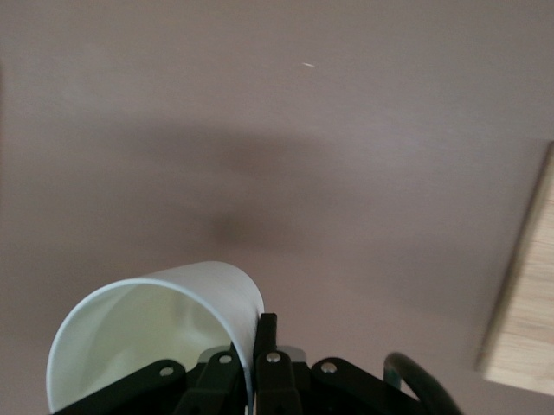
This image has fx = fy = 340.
Depth to the spot at (250, 225), please. (Unit: cm) -> 34.2 cm.
Which object, the spot at (372, 60) or the spot at (403, 384), has more distance to the camera? -> The spot at (372, 60).
Distance from camera to the spot at (525, 136): does it exceed 12 cm? True or false? -> True.
From this vantage point, how far off is the spot at (536, 150)? (Unit: cm) -> 29.8 cm.
How far from the camera would you say the spot at (130, 54) is? (Unit: cm) -> 32.3 cm.
Tell me the distance between the camera and the spot at (478, 176). (Unit: cm) -> 30.8 cm.
Determine the distance from the spot at (525, 136) to the spot at (536, 150). (Unit: cm) -> 1.7 cm.
Please compute the straight-line distance between the spot at (403, 384) and the spot at (478, 176). (Unit: cm) -> 19.5 cm.
